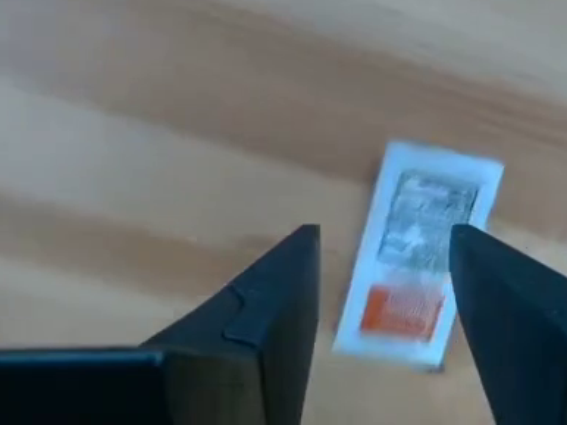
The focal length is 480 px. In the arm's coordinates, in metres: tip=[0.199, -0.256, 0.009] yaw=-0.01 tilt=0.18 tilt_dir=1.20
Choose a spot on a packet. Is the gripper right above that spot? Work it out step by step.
Packet: pixel (414, 253)
Spot straight below the gripper: (380, 209)
Gap right in the picture ≈ 0.011 m
Gap up in the picture ≈ -0.014 m
Picture right, in the arm's axes = (cos(yaw), sin(yaw)) = (cos(-0.01), sin(-0.01)) = (1.000, -0.010)
Picture up, in the arm's axes = (-sin(yaw), cos(yaw)) = (0.010, 1.000)
Move = gap right × picture right + gap up × picture up = 0.011 × (1.000, -0.010) + (-0.014) × (0.010, 1.000) = (0.011, -0.014) m
Target = tip + move = (0.199, -0.256) + (0.011, -0.014) = (0.210, -0.270) m
Length of the move = √(0.011² + (-0.014)²) = 0.018 m
Lined up (within 0.02 m)? 0.018 < 0.02, so yes
